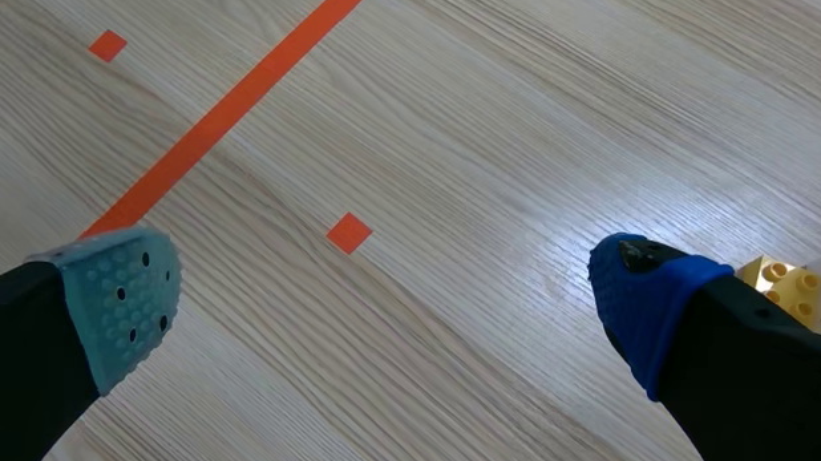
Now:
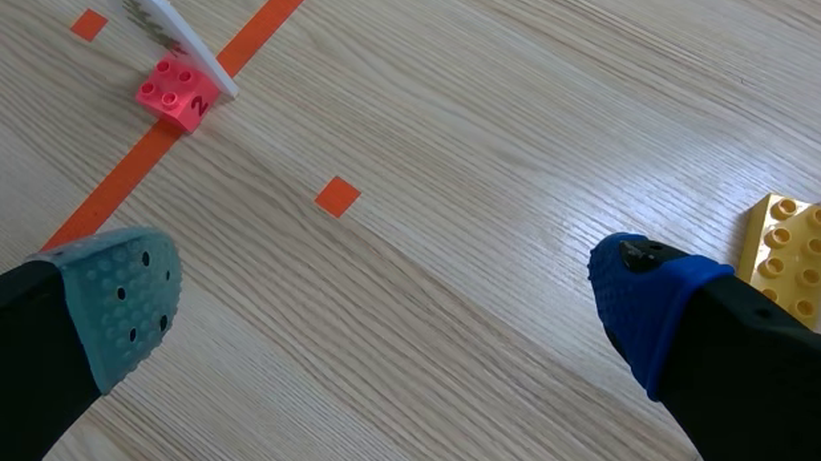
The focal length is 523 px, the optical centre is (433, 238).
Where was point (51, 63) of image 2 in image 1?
[67, 81]
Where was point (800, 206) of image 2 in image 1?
[790, 270]
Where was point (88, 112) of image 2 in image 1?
[103, 133]
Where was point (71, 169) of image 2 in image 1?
[82, 189]
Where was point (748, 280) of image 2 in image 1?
hidden
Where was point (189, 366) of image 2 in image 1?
[194, 395]
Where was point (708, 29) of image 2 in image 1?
[709, 93]
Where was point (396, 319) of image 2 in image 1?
[402, 358]
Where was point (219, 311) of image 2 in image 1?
[227, 341]
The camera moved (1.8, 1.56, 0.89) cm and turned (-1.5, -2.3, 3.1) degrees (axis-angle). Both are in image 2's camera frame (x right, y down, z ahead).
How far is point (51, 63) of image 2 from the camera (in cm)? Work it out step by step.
Match in image 1: (67, 81)
Lens distortion: small
With the camera's turn undone = (67, 81) rotated by (1.5, 2.3, -3.1) degrees = (87, 90)
Shift in x = 87 - 51 = 36 px
Pixels from centre = 87 - 433 = -346 px
Depth = (focal length · move right - pixels from centre · move ahead) / shift = (523 · 1.8 - (-346) · 0.89) / 36 = (941.4 - (-307.94)) / 36 = 1249.34 / 36 = 34.7 cm
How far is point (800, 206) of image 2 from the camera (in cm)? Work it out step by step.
Match in image 1: (790, 270)
Lens distortion: small
With the camera's turn undone = (790, 270) rotated by (1.5, 2.3, -3.1) degrees = (822, 237)
Shift in y = 237 - 206 = 31 px
Pixels from centre = 237 - 238 = -1 px
Depth = (focal length · move down - pixels from centre · move ahead) / shift = (523 · 1.56 - (-1) · 0.89) / 31 = (815.88 - (-0.89)) / 31 = 816.77 / 31 = 26.3 cm
